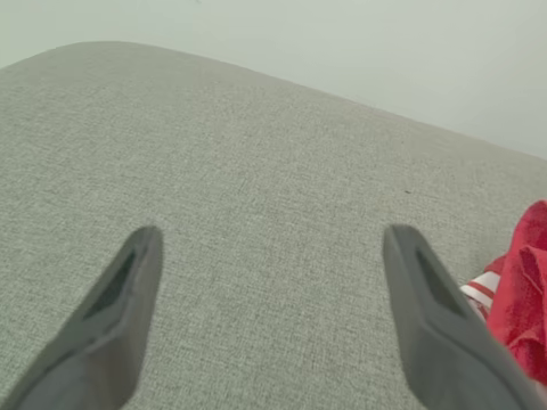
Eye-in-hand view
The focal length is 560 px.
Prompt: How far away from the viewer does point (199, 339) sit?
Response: Maybe 0.211 meters.

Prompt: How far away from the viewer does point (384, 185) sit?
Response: Maybe 0.332 meters.

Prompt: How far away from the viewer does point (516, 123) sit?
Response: Maybe 0.618 meters.

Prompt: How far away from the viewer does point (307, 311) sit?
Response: Maybe 0.233 meters.

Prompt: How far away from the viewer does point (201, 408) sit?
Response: Maybe 0.190 meters.

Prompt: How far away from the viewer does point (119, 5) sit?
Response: Maybe 0.644 meters.

